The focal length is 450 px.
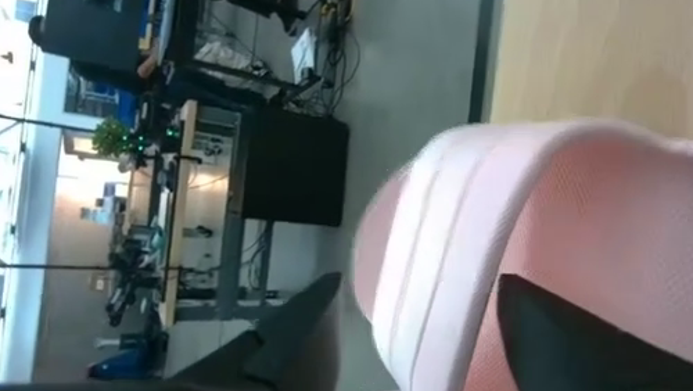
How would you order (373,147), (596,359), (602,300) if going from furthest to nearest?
(373,147) → (602,300) → (596,359)

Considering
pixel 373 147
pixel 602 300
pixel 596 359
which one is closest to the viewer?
pixel 596 359

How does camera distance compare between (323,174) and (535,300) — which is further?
(323,174)

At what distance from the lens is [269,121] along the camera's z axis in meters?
2.328

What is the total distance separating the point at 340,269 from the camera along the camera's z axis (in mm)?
2479

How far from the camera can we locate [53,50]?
2.366m

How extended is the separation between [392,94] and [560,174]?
2173 mm

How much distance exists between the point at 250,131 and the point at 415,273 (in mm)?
2265

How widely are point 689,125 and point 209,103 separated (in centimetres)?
271.1

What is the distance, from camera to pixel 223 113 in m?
2.665

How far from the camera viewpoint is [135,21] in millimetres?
2492

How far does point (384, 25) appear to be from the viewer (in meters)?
2.350

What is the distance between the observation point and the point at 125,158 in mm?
2624

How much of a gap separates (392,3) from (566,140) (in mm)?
2416

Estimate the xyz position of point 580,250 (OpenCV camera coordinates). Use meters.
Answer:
(0.059, 0.014, 0.108)

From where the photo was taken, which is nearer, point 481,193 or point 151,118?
point 481,193

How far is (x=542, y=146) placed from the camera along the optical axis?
9.8cm

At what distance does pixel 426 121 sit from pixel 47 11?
76.14 inches

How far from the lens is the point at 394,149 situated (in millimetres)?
2146

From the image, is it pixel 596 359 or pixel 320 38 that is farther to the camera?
pixel 320 38

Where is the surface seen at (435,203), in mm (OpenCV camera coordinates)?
(27, 2, 131)

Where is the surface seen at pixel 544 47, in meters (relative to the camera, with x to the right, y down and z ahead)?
(0.076, -0.056, 0.168)

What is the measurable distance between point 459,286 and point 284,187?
2300 mm
